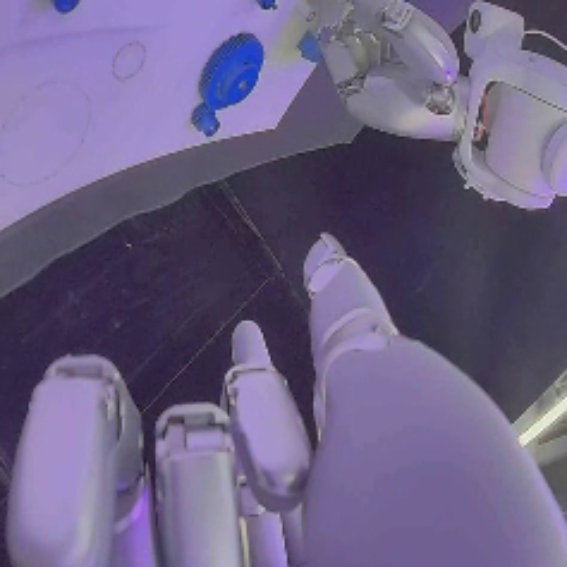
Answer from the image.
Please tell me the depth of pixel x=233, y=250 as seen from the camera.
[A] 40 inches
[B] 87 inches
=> A
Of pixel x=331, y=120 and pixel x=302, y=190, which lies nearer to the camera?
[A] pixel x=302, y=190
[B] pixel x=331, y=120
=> B
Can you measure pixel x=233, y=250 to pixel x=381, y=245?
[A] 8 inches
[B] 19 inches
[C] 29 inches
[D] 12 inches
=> B
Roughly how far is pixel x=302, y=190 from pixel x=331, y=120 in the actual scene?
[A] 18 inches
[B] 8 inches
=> A
